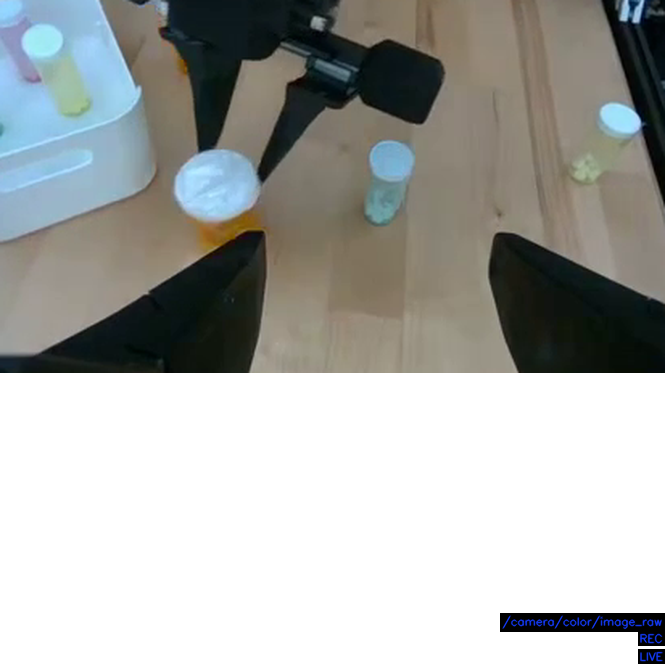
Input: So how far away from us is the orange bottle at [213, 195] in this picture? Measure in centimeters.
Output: 28.5
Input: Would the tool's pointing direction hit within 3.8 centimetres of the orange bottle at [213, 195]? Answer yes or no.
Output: no
